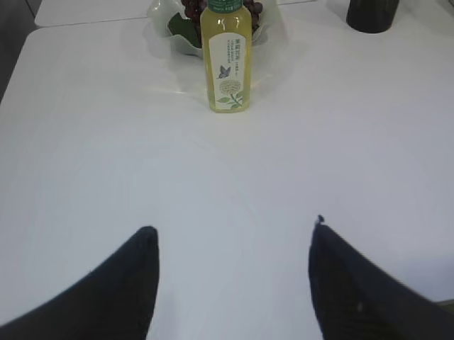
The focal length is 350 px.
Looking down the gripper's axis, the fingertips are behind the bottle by 34.4 centimeters.
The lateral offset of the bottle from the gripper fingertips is 0.5 centimeters to the left.
